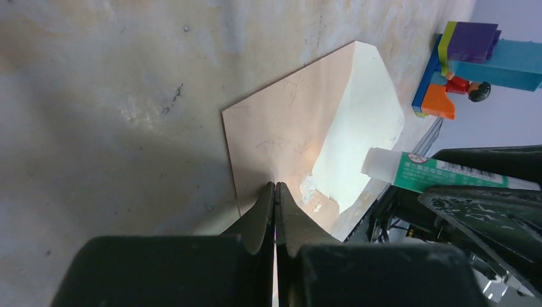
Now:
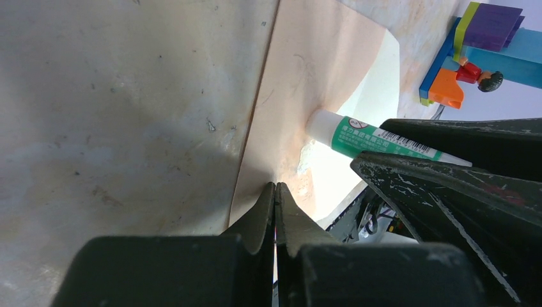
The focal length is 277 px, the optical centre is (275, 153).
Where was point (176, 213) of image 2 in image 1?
hidden
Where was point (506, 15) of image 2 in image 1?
[483, 30]
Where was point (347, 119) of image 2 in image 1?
moved
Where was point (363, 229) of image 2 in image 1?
[376, 242]
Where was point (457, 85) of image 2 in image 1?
[447, 98]
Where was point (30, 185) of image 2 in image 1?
hidden
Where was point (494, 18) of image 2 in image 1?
[472, 35]
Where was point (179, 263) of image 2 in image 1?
on the gripper
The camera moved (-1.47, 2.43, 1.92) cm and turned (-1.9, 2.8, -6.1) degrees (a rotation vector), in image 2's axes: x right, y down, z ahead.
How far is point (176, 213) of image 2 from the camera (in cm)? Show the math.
In image 1: hidden, so can't triangulate
Depth ≈ 10.5 cm
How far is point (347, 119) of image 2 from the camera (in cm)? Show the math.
In image 1: it moved, so can't triangulate
Depth ≈ 14.1 cm
